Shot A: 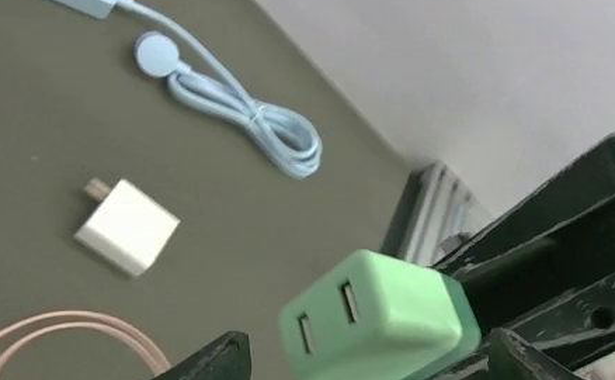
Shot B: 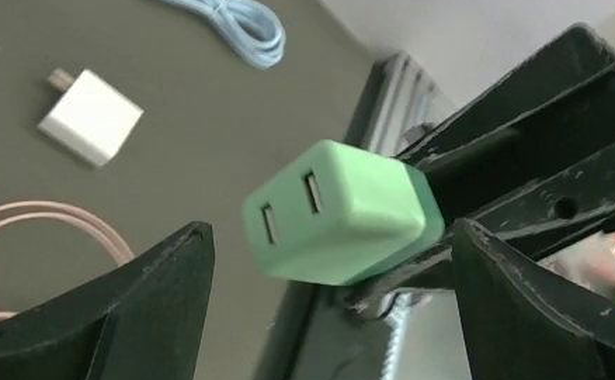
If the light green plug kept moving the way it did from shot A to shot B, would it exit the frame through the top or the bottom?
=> The top.
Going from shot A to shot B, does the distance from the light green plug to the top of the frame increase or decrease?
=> Decrease.
